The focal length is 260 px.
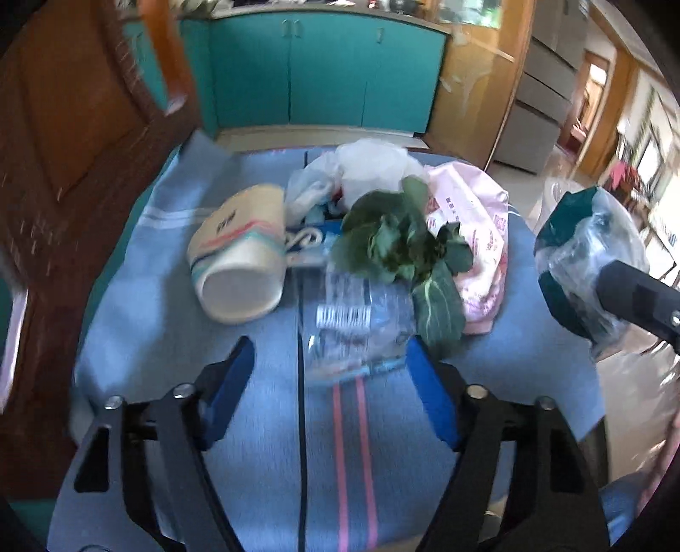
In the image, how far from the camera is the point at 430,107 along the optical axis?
4.117 feet

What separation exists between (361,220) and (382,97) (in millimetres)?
1474

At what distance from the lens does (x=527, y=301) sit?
0.598ft

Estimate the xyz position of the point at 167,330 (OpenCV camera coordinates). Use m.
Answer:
(-0.114, 0.040, 0.156)

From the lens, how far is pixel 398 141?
1362 mm

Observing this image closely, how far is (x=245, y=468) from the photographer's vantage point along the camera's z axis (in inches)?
4.26

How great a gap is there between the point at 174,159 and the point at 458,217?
294 millimetres

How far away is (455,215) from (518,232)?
5.36 inches

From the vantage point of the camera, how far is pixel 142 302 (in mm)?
166

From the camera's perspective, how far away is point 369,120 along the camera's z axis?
1.330 metres

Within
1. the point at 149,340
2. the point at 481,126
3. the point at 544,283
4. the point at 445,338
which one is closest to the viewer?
the point at 544,283

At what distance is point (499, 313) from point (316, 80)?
1427mm

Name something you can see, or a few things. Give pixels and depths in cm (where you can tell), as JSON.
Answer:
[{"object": "pink plastic bag", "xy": [476, 238]}, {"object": "blue striped cloth", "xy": [238, 323], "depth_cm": 16.3}, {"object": "white plastic bag", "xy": [366, 166], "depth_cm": 15.8}, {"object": "clear printed wrapper", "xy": [353, 323]}, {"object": "paper cup", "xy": [240, 259], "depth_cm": 13.6}]

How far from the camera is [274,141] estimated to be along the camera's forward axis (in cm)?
123.4

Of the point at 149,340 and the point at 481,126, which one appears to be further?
the point at 481,126

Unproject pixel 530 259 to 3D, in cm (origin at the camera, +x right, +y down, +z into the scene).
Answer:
(20.8, -1.5, 21.2)

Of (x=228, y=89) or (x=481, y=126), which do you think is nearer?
(x=481, y=126)

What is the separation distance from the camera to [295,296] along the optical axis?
18.1 centimetres
